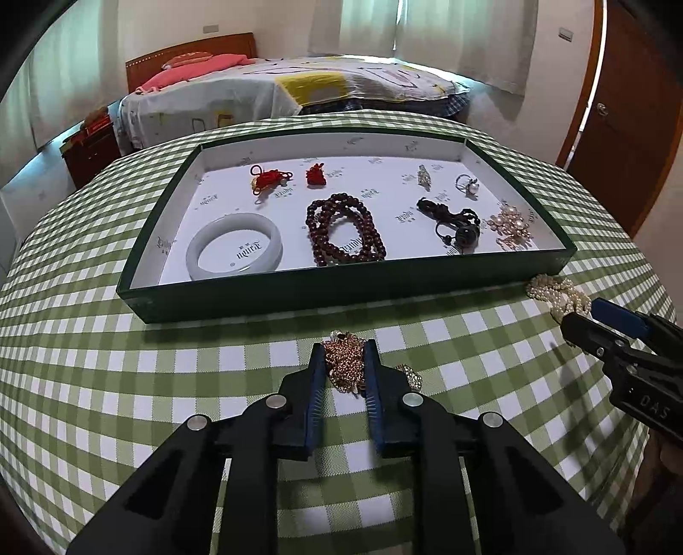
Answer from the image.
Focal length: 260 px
What depth would a depth sensor at the camera report for the surface at (264, 165) (cm)?
=> 25.4 centimeters
What depth would a depth sensor at the camera report for the surface at (135, 373) (cm)?
=> 11.0 centimeters
What depth would a depth sensor at the camera report for the surface at (282, 227) (cm)?
=> 18.9 centimeters
What depth would a depth sensor at the camera report for the surface at (549, 148) (cm)?
=> 109.6 centimeters
What depth would a depth sensor at the camera report for the surface at (306, 87) (cm)?
=> 47.3 centimeters
What depth would a depth sensor at the camera report for the surface at (254, 156) (cm)?
=> 25.5 centimeters
For this image, determine the depth of the surface at (310, 72). Measure in cm.
=> 49.2 centimeters
